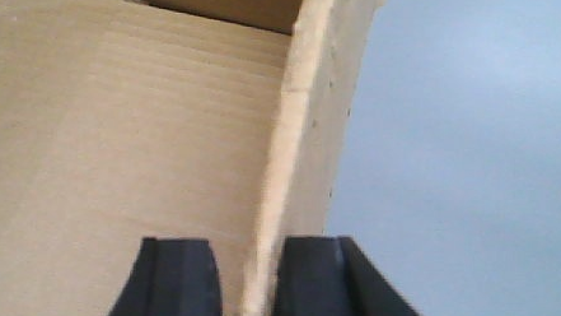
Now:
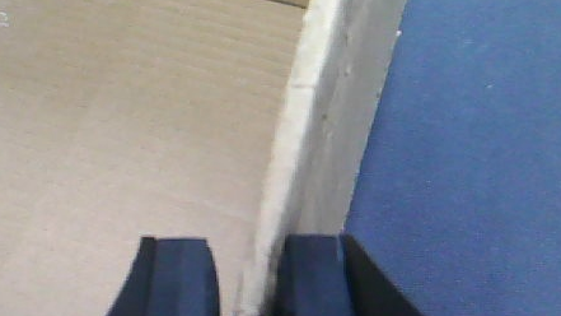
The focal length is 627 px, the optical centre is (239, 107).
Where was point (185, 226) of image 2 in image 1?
hidden
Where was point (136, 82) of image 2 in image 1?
[99, 106]
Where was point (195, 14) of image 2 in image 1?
[157, 35]
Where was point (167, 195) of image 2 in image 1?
[136, 224]
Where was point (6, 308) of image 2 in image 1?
out of view
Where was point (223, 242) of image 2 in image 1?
hidden
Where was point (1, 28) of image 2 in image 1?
out of view
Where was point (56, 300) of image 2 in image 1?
out of view
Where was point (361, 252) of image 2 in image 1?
on the gripper
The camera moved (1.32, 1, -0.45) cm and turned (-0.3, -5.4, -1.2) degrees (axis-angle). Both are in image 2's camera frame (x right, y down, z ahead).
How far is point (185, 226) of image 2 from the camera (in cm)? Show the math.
Match in image 1: hidden, so can't triangulate
Depth ≈ 30.0 cm
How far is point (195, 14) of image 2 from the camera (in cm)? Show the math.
Match in image 1: (157, 35)
Lens distortion: small
Corrected for the turn = (157, 35) rotated by (0.3, 5.4, 1.2) degrees = (218, 31)
Shift in x = 218 − 195 = 23 px
Pixels from centre = 218 − 239 = -21 px
Depth = (focal length × move right − pixels from centre × move ahead) / shift = (627 × 1.32 − (-21) × (-0.45)) / 23 = (827.64 − 9.45) / 23 = 818.19 / 23 = 35.6 cm
